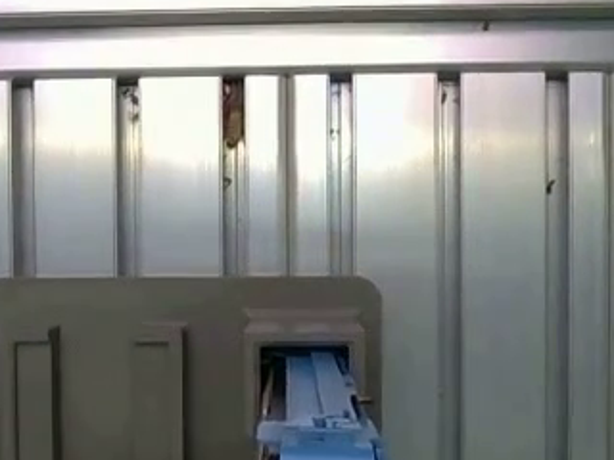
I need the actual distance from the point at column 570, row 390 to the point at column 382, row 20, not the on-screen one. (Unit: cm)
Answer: 15.4 centimeters
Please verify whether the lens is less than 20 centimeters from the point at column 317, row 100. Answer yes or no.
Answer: no
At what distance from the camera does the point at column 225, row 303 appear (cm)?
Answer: 27.6 centimeters
